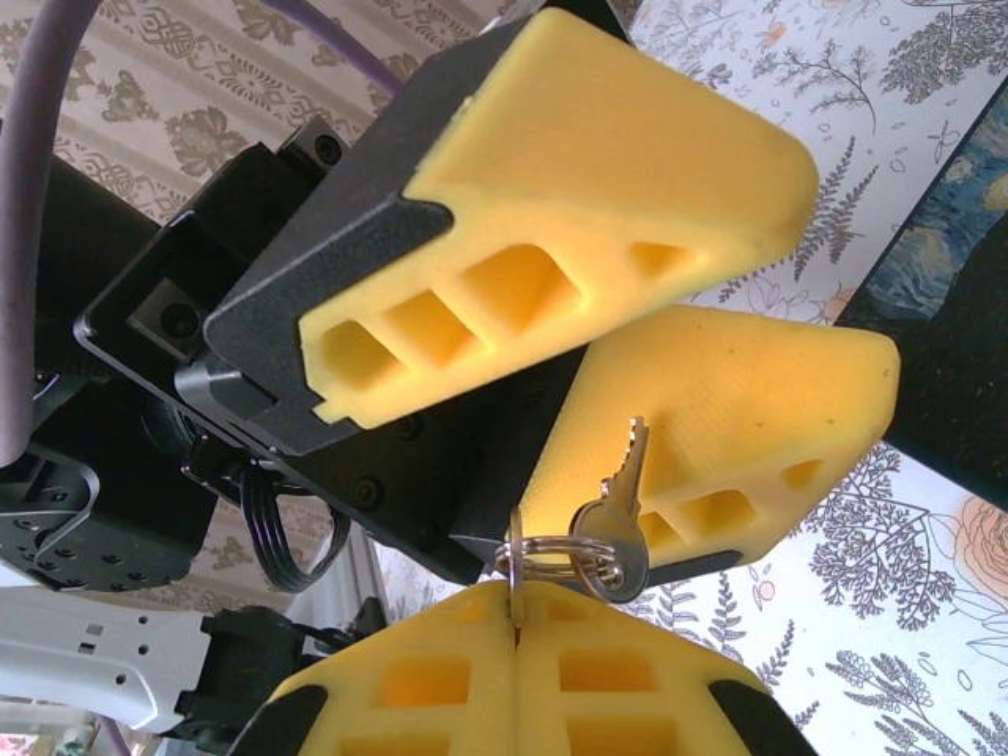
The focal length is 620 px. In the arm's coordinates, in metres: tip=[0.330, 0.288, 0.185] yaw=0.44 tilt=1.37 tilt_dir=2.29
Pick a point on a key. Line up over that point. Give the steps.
Key: pixel (607, 520)
Where the gripper would land: below the image
Gap right in the image ≈ 0.016 m
Gap up in the image ≈ 0.010 m
Image right, in the arm's axes = (cos(yaw), sin(yaw)) = (cos(0.44), sin(0.44)) = (0.905, 0.426)
Image up, in the arm's axes = (-sin(yaw), cos(yaw)) = (-0.426, 0.905)
Move = gap right × image right + gap up × image up = 0.016 × (0.905, 0.426) + 0.010 × (-0.426, 0.905) = (0.010, 0.016) m
Goal = tip + move = (0.330, 0.288) + (0.010, 0.016) = (0.340, 0.304) m
Distance to move = √(0.010² + 0.016²) = 0.019 m
Lined up to begin with (within 0.02 m)? 0.019 < 0.02, so yes
